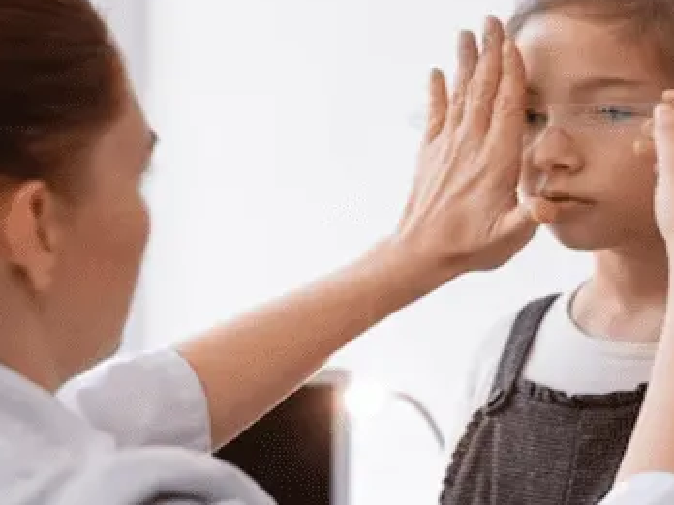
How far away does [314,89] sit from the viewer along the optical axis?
2092 millimetres

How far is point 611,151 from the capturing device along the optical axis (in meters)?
1.18

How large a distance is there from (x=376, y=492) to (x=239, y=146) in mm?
453

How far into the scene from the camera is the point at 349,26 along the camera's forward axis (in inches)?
81.3

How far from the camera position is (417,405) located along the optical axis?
1848 mm

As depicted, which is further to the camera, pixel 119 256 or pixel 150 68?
pixel 150 68

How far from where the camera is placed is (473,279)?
1.96 meters

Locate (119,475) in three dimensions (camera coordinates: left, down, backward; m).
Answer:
(0.09, 0.10, -0.76)

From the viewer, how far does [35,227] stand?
2.82ft

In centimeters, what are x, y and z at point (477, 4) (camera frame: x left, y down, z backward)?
(-16, -27, -195)

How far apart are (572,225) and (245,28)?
1.02 metres

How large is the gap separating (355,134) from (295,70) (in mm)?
121

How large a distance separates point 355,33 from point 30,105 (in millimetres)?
1252

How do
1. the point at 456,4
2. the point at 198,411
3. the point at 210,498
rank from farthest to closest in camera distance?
the point at 456,4, the point at 198,411, the point at 210,498

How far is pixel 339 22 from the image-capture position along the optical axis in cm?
207

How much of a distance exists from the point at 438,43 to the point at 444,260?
839 mm

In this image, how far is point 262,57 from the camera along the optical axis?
214 cm

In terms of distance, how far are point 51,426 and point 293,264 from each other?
1.31m

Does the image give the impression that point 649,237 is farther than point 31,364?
Yes

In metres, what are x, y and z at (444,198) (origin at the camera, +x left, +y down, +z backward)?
(-0.07, -0.04, -1.19)

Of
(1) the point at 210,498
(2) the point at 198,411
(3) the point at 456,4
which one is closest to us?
(1) the point at 210,498

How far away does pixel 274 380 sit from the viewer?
1172 millimetres

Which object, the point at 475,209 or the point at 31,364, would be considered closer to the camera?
the point at 31,364
